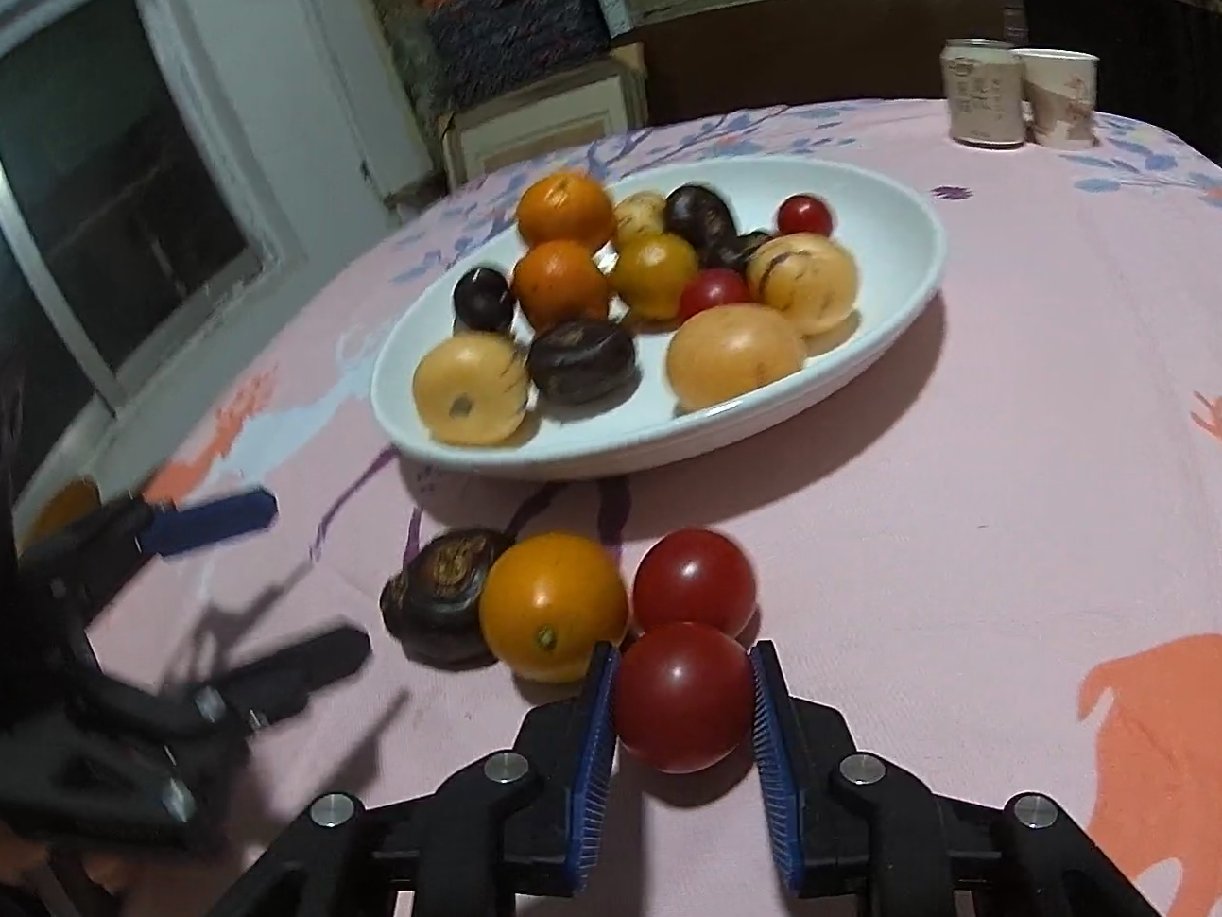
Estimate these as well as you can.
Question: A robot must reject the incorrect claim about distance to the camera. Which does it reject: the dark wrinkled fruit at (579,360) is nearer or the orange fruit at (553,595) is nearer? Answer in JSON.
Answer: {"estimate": "the dark wrinkled fruit is nearer"}

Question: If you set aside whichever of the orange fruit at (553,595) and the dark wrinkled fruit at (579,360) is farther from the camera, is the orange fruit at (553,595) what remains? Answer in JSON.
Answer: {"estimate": "yes"}

